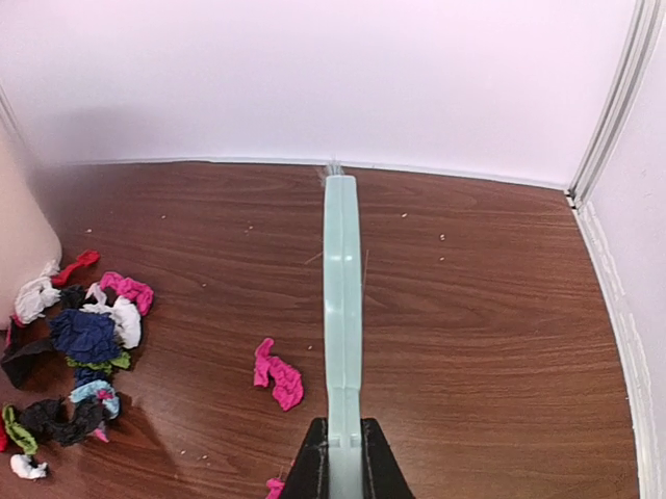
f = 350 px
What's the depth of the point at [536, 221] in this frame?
About 443 mm
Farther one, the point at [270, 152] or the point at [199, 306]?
The point at [270, 152]
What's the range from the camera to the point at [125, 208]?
About 492 mm
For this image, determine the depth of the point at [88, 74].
About 472 mm
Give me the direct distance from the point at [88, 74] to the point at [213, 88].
About 265 mm
